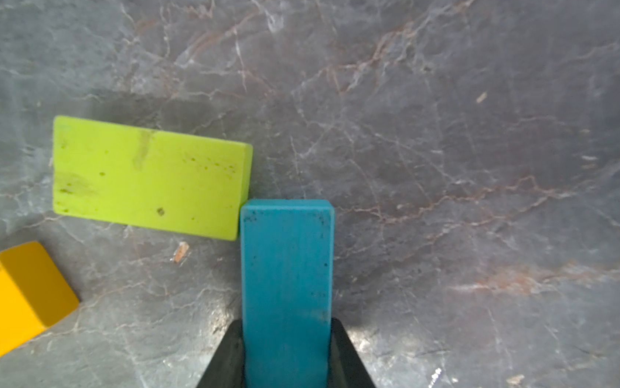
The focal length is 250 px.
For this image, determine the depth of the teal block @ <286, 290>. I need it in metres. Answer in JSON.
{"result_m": 0.078}
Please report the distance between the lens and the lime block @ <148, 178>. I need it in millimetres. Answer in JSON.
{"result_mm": 75}
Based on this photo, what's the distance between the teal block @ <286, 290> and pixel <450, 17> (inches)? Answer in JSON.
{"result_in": 4.0}
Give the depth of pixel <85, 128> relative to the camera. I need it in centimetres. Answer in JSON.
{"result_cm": 7.2}
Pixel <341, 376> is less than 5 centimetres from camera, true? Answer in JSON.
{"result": false}
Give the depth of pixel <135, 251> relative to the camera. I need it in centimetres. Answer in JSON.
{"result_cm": 9.2}
